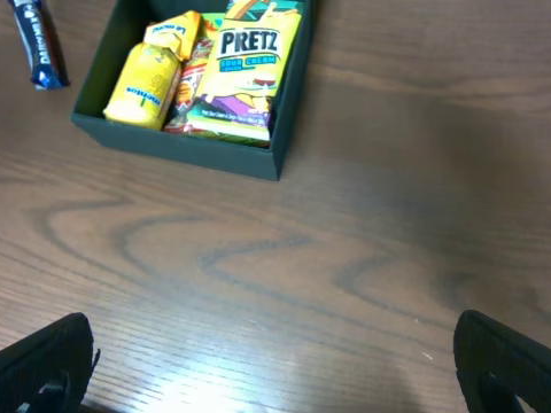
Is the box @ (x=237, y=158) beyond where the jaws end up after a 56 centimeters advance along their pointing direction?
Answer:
no
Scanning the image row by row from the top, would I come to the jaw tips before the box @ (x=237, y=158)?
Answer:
no
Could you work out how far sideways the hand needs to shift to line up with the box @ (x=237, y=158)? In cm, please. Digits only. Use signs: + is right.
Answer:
-3.1
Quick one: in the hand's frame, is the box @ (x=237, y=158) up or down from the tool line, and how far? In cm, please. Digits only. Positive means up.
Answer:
-3.6
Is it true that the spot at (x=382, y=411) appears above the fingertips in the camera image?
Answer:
no
